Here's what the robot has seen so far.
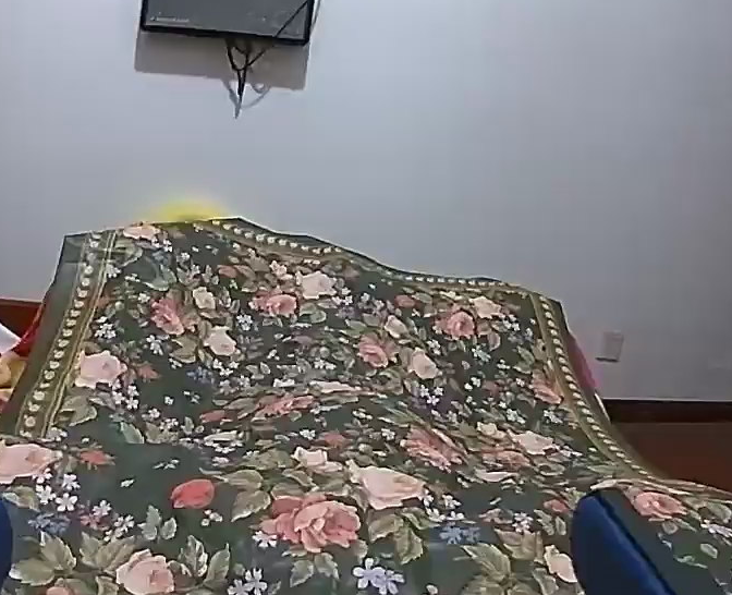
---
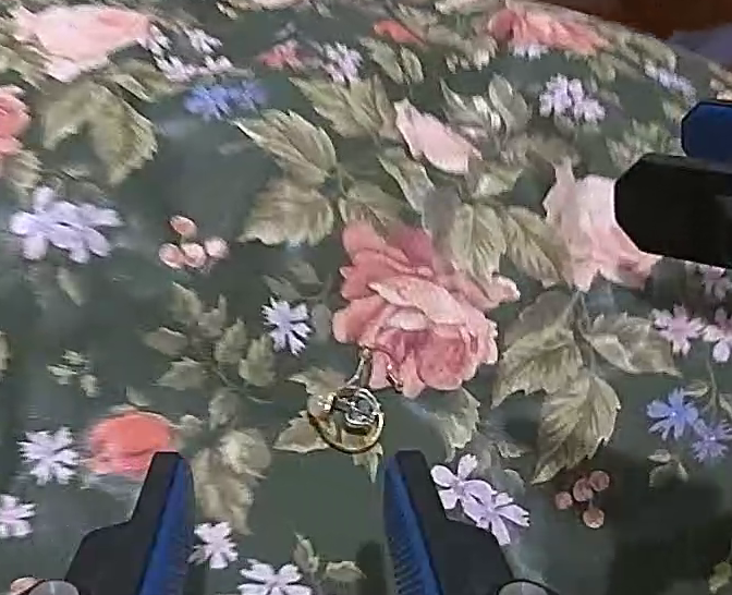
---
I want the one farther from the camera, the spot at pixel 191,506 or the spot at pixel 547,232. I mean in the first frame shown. the spot at pixel 547,232
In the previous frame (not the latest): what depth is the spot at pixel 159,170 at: approx. 1.59 m
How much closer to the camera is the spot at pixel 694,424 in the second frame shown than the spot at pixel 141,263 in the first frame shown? 0.64 m
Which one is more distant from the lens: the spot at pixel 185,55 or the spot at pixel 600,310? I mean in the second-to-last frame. the spot at pixel 600,310
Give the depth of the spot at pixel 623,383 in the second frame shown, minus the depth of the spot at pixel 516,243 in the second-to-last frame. -1.64 m
